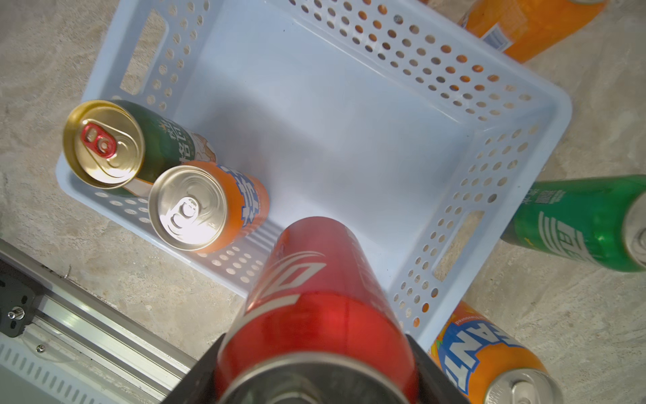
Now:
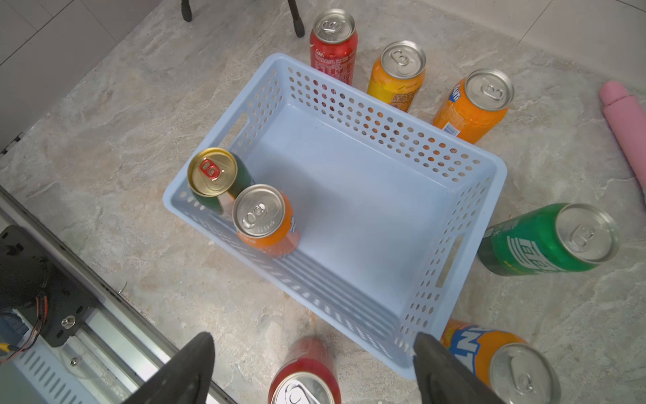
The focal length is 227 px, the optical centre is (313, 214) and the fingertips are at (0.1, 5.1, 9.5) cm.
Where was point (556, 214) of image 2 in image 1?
[633, 200]
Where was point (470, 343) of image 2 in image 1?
[466, 354]
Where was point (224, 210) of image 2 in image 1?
[143, 202]
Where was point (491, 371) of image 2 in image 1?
[487, 396]
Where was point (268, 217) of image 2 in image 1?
[203, 218]
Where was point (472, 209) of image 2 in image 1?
[501, 174]
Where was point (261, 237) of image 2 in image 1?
[200, 248]
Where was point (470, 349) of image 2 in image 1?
[466, 362]
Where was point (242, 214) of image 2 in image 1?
[165, 213]
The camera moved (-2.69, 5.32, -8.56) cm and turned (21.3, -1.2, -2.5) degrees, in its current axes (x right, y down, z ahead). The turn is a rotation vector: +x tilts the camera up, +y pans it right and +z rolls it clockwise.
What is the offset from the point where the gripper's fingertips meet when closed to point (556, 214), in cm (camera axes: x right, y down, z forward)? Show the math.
Match in image 1: (633, 200)
Lens distortion: small
Corrected for the turn = (633, 200) rotated by (-21.3, 1.2, 2.5) degrees = (667, 304)
Shift in x = 667 - 556 = 111 px
Pixels from centre = 667 - 313 = 354 px
Depth = (focal length * move right - pixels from centre * move ahead) / shift = (227 * (-2.69) - 354 * (-8.56)) / 111 = (-610.63 - (-3030.24)) / 111 = 2419.61 / 111 = 21.8 cm
Right of the camera ≈ 23.5 cm
Down from the camera ≈ 0.0 cm
Offset = (right, down, depth) - fingertips = (23.5, 0.0, 21.8) - (0.1, 5.1, 9.5) = (23.4, -5.1, 12.3) cm
Between the fingers? no
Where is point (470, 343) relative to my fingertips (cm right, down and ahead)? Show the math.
Match in image 1: (466, 354)
Lens distortion: small
Corrected for the turn = (466, 354) rotated by (-21.3, 1.2, 2.5) degrees = (530, 532)
Shift in y = 532 - 343 = 189 px
Pixels from centre = 532 - 214 = 318 px
Depth = (focal length * move down - pixels from centre * move ahead) / shift = (227 * 5.32 - 318 * (-8.56)) / 189 = (1207.64 - (-2722.08)) / 189 = 3929.72 / 189 = 20.8 cm
Right of the camera ≈ 14.5 cm
Down from the camera ≈ 11.0 cm
Offset = (right, down, depth) - fingertips = (14.5, 11.0, 20.8) - (0.1, 5.1, 9.5) = (14.4, 5.9, 11.3) cm
Between the fingers? no
